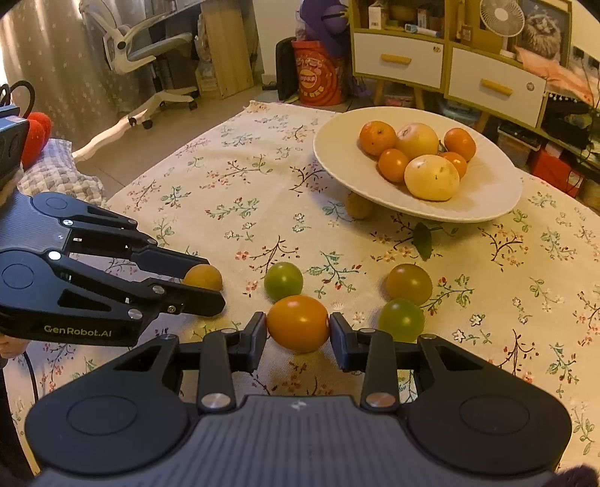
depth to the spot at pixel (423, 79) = 806 mm
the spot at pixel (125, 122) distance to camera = 1539 mm
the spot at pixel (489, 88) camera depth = 661 mm
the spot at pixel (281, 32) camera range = 1229 mm
